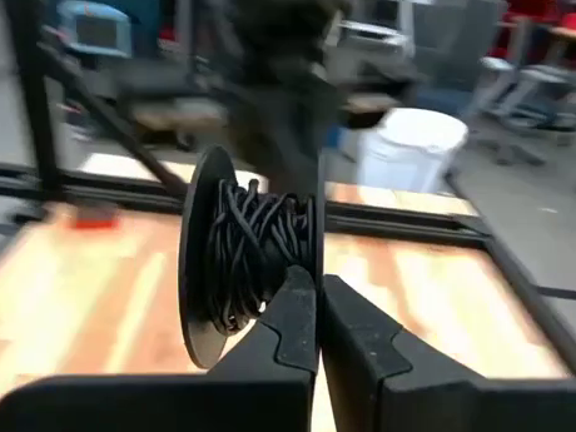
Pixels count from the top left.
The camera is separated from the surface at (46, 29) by 51 centimeters.
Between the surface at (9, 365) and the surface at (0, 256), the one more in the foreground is the surface at (9, 365).
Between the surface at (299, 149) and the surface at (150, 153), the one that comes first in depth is the surface at (299, 149).
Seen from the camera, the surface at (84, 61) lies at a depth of 230 centimeters.
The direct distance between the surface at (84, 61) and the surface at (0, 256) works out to 217 centimeters.
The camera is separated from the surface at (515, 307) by 59 centimeters.
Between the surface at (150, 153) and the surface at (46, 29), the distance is 20 centimeters.
